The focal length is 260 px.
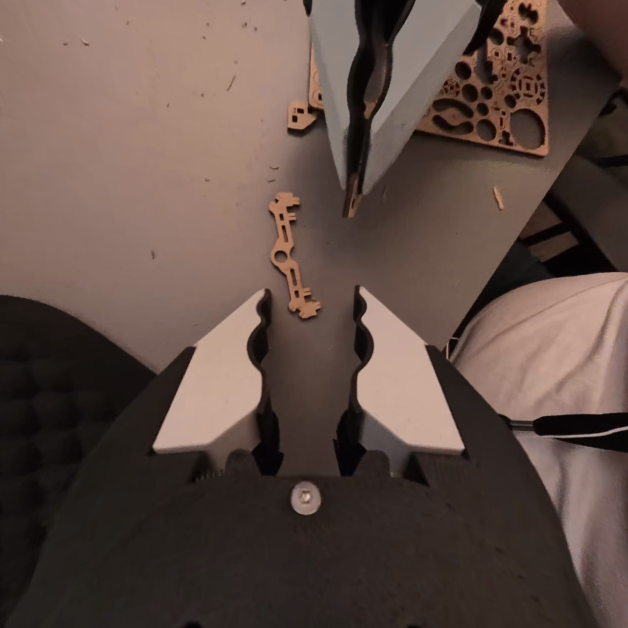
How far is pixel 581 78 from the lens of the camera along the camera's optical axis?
21.0 cm

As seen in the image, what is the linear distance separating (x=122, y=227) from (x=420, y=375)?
0.541ft

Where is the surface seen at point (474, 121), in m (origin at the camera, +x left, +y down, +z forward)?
(-0.113, -0.135, 0.185)

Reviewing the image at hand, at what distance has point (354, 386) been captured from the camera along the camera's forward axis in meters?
0.08

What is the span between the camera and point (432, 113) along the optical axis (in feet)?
0.59

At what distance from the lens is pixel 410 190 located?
177mm

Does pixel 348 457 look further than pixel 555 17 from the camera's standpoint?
No

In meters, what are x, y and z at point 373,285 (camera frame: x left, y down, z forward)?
(-0.038, -0.018, 0.168)

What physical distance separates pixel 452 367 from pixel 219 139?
0.567 feet

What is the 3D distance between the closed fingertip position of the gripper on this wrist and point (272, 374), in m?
0.06

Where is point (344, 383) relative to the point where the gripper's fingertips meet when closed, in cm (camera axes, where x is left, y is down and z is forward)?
(-1.9, 5.7, 0.8)

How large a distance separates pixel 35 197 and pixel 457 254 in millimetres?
248

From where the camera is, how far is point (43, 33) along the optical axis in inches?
5.63

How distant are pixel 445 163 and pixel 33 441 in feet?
0.90

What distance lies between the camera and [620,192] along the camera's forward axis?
351 mm

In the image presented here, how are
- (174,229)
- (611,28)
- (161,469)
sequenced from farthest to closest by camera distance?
(611,28), (174,229), (161,469)

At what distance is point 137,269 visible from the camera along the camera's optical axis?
14.4 cm

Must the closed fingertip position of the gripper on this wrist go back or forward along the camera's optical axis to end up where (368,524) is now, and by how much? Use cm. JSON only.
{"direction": "back", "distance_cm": 10.6}

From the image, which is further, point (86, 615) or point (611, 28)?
point (611, 28)

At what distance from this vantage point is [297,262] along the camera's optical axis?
6.32 inches

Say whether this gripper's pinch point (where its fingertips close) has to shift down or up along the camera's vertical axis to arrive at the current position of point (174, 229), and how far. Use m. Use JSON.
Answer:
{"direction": "up", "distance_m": 0.033}

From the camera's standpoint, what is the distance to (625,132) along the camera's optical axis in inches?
44.37

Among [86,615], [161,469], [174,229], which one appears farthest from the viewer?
[174,229]

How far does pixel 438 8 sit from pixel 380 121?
3.3cm

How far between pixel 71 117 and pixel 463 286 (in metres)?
0.25

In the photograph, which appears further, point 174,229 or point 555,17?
point 555,17

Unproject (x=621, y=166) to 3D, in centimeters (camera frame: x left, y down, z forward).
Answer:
(-127.6, -61.3, 109.4)
